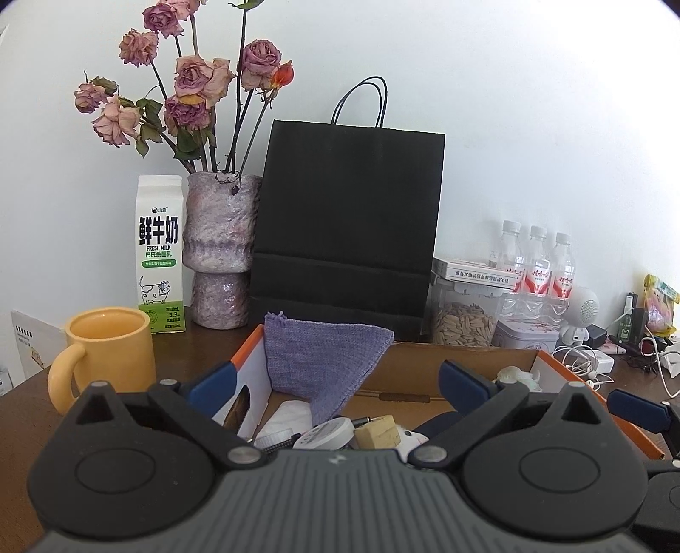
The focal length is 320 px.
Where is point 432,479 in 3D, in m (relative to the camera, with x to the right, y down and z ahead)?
(0.018, 0.037, 0.050)

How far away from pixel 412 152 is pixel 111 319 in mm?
432

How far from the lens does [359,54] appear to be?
1.557ft

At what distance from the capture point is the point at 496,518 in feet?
0.123

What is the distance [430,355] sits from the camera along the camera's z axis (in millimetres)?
324

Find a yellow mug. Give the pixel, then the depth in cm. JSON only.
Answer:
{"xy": [111, 349], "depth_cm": 22.4}

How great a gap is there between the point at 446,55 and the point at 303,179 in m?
0.387

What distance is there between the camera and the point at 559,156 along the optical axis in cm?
48.6

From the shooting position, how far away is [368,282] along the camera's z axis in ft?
1.455

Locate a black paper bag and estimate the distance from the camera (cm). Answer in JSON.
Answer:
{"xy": [349, 221], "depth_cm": 43.3}

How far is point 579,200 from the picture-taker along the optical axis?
19.64 inches

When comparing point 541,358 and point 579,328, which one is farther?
point 579,328

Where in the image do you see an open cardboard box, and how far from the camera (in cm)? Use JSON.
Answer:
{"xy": [425, 372], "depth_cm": 32.9}

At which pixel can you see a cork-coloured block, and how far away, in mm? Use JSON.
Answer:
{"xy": [376, 432], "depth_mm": 173}

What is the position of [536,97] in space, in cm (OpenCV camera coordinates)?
(40.0, -37.7, 46.5)

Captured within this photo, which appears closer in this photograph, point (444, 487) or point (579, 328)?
point (444, 487)

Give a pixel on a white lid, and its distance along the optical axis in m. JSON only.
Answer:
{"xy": [325, 434], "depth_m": 0.170}

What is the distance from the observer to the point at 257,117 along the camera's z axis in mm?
499

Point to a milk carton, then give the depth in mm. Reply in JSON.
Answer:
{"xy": [160, 255], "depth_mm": 400}

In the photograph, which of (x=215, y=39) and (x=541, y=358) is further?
(x=215, y=39)

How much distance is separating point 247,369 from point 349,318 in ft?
0.725

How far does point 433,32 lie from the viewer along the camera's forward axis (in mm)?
454

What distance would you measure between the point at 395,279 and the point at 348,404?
0.628 ft
